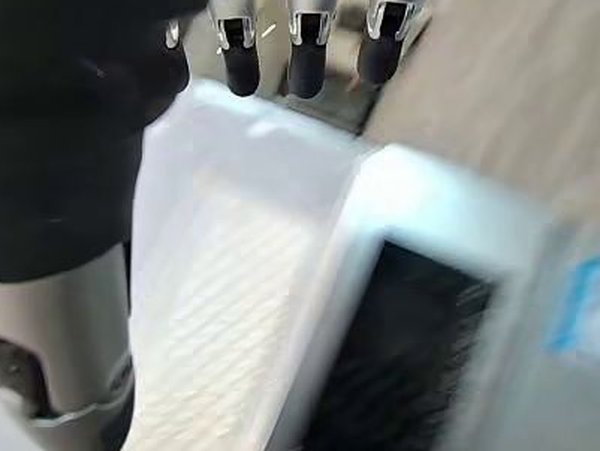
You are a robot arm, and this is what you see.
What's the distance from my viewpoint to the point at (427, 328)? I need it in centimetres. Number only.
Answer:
33.7
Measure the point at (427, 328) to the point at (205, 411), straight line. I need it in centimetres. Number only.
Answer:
21.9
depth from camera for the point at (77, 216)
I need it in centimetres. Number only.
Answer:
6.2
